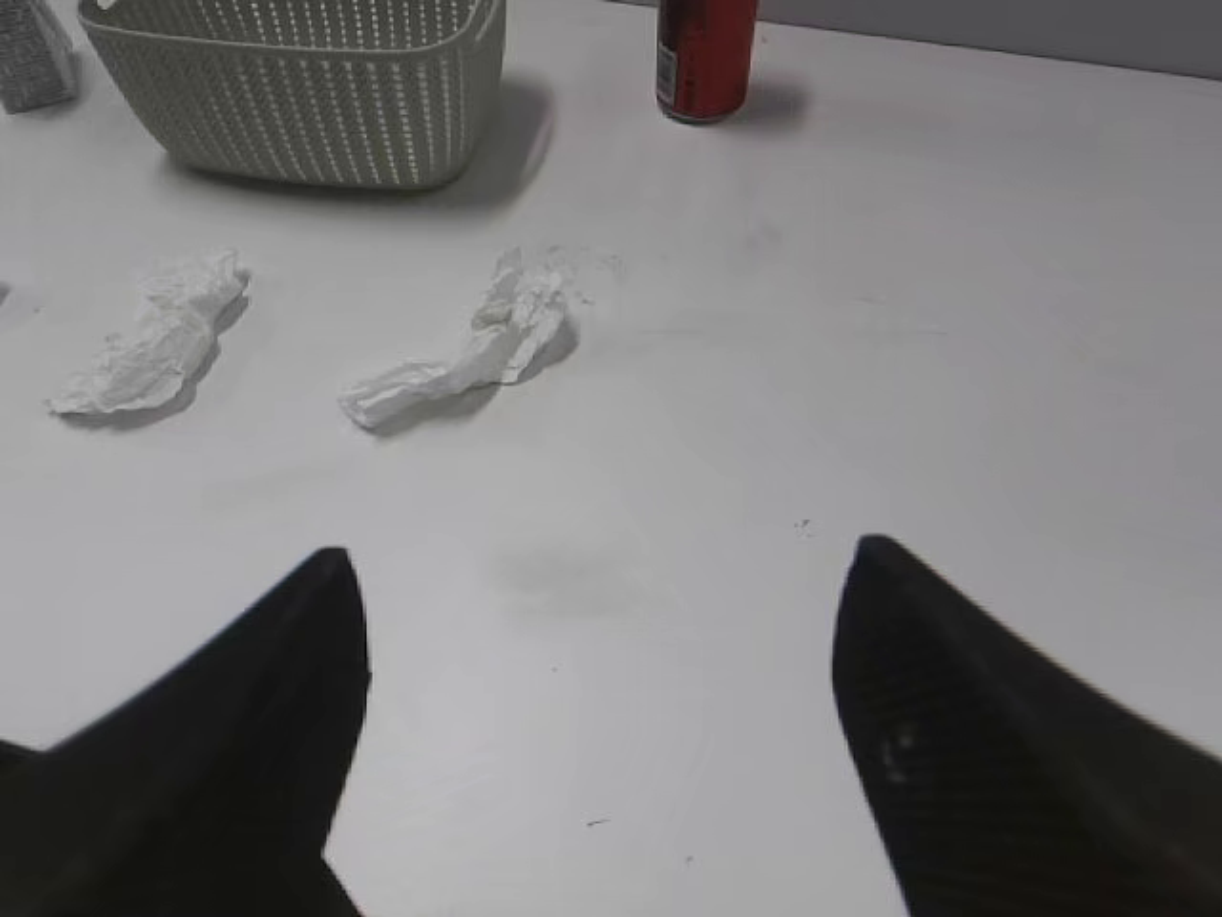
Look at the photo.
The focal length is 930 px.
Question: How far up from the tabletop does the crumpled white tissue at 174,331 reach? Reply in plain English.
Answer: The crumpled white tissue at 174,331 stands 2.2 centimeters high.

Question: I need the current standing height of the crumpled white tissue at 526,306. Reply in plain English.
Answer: As it sits, the crumpled white tissue at 526,306 is 2.5 centimeters tall.

